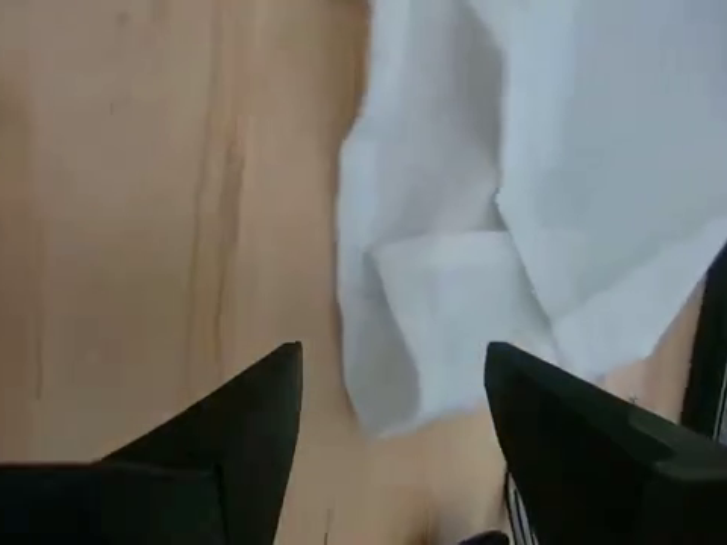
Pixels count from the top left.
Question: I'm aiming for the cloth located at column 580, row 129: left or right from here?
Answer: right

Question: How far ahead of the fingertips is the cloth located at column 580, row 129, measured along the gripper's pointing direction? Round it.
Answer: 13 centimetres

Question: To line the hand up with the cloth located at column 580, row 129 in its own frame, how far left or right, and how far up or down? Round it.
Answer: 9 centimetres to the right; 4 centimetres up

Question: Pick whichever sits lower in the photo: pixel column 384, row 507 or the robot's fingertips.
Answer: pixel column 384, row 507

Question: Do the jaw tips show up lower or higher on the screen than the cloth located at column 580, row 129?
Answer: lower

